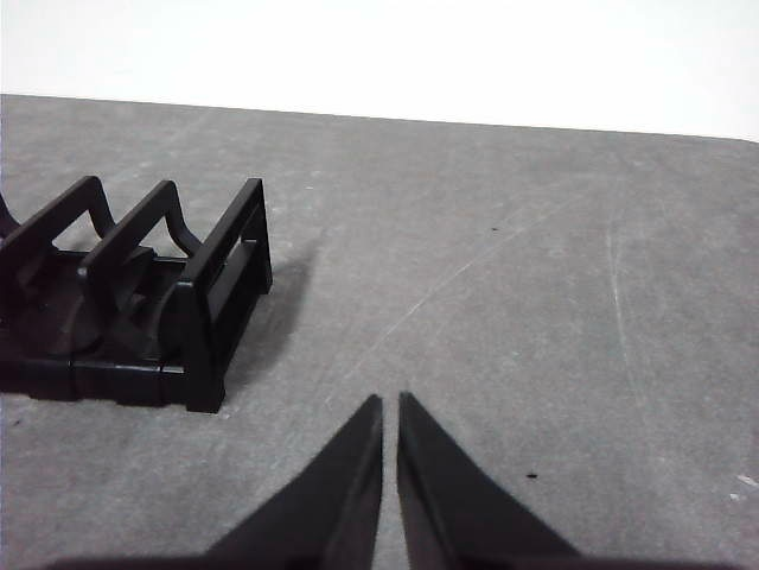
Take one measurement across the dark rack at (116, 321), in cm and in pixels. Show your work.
True size: about 10.1 cm
Edges: (133, 404), (136, 207)
Size in pixels = sqrt((136 - 133)^2 + (404 - 207)^2) = 197 px
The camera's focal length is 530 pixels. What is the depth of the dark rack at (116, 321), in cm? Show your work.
Distance = focal length * true size / size in pixels = 530 * 10.1 / 197 = 27.2 cm
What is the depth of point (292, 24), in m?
0.644
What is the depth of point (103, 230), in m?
0.337
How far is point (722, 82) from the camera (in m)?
0.653
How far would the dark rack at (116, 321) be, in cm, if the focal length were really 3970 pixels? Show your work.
Distance = focal length * true size / size in pixels = 3970 * 10.1 / 197 = 203.5 cm
